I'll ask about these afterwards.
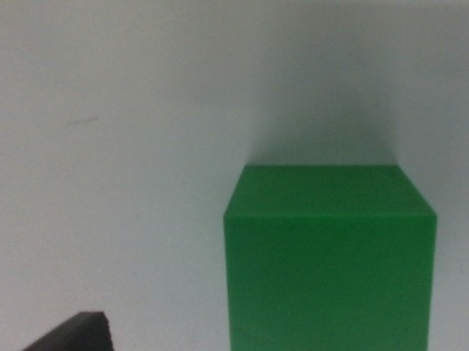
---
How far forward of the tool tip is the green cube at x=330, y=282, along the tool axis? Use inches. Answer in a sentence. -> Counting only the direction the gripper points, the green cube at x=330, y=282 is ahead of the jaw tips by 0.6 inches.
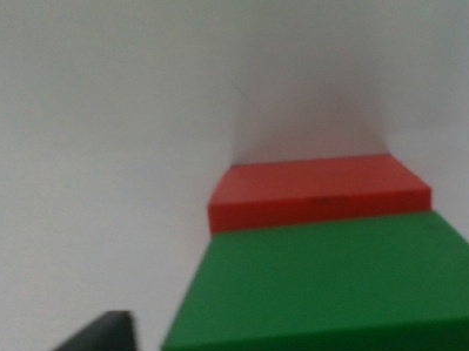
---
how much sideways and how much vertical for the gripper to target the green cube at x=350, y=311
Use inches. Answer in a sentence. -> Getting the TCP in line with the green cube at x=350, y=311 takes 0.1 inches to the right and 0.9 inches up.
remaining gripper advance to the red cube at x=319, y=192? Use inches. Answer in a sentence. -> Looking down the gripper's axis, the fingertips are behind the red cube at x=319, y=192 by 0.9 inches.
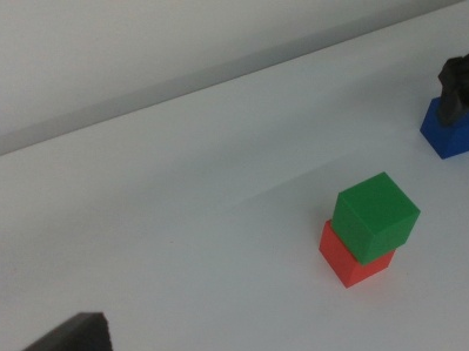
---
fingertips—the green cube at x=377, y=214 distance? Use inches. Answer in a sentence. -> The straight-line distance between the gripper tips and the green cube at x=377, y=214 is 12.5 inches.
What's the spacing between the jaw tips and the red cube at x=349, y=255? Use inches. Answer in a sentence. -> The distance separating the red cube at x=349, y=255 from the fingertips is 13.7 inches.
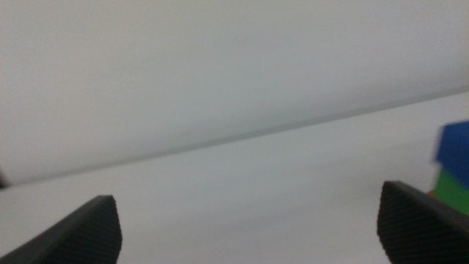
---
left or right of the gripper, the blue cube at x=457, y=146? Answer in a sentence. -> Aligning the TCP with the blue cube at x=457, y=146 requires a shift to the right.
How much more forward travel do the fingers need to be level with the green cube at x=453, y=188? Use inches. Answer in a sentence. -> Looking down the gripper's axis, the fingertips are behind the green cube at x=453, y=188 by 8.4 inches.
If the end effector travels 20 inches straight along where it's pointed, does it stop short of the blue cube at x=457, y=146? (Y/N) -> N
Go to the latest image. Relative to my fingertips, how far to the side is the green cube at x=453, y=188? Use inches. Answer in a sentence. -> With respect to the gripper tips, the lateral displacement of the green cube at x=453, y=188 is 9.3 inches to the right.
